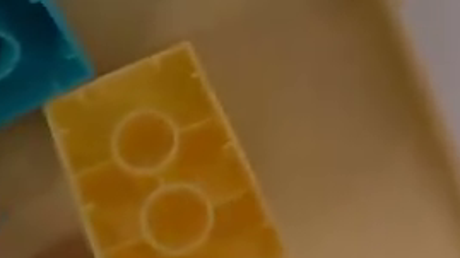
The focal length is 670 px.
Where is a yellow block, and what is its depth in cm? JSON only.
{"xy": [178, 224], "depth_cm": 12.2}
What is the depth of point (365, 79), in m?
0.150
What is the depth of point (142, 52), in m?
0.144
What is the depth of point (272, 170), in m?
0.149
